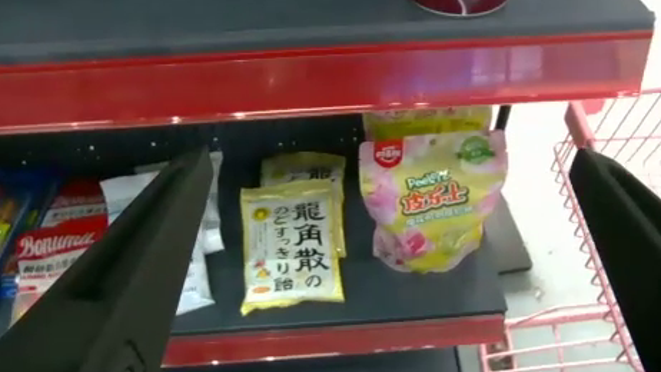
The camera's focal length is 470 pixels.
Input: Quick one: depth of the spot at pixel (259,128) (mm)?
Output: 734 millimeters
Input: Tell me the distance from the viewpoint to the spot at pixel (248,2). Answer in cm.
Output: 30.0 centimeters
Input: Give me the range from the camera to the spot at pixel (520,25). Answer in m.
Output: 0.272 meters
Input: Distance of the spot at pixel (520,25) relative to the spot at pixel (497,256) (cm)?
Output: 100.3 centimeters
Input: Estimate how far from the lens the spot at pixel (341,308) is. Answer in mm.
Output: 615 millimeters
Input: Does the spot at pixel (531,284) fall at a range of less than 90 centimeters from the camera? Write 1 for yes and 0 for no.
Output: 0
